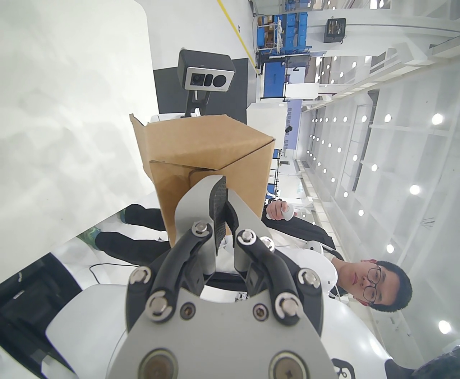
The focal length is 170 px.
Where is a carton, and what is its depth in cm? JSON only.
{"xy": [204, 150], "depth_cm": 12.0}
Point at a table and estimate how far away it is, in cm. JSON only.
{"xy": [54, 107], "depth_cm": 32.4}
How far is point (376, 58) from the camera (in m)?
4.67
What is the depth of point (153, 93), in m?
0.59
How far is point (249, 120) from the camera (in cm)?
106.1
